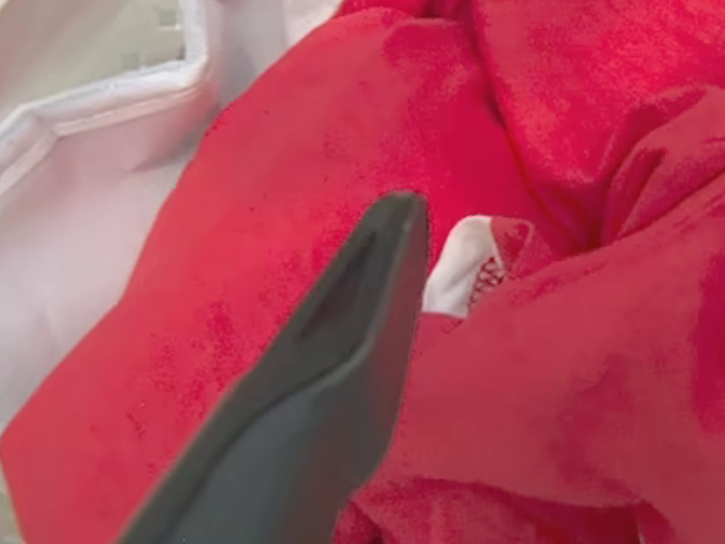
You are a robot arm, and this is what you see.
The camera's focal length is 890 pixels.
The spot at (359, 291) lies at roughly 0.09 m from the camera.
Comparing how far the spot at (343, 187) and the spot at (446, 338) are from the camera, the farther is the spot at (343, 187).
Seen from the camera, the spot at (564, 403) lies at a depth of 0.15 m.
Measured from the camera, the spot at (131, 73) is 0.21 m away.
